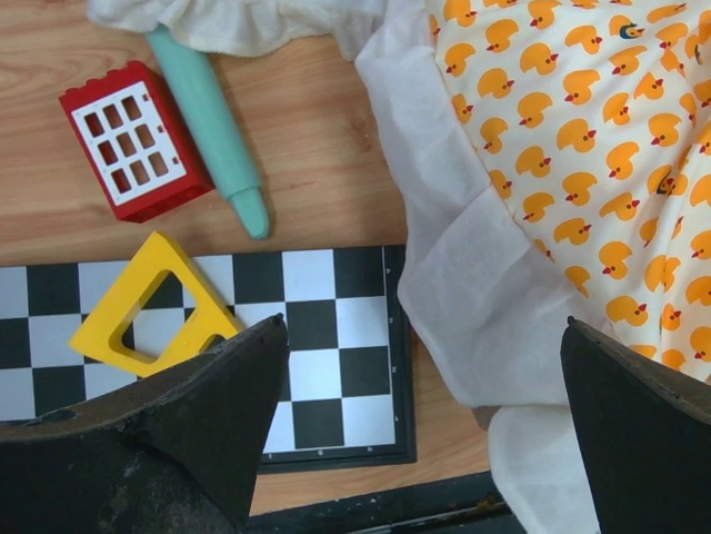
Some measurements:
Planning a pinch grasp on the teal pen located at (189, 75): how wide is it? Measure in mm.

roughly 31 mm

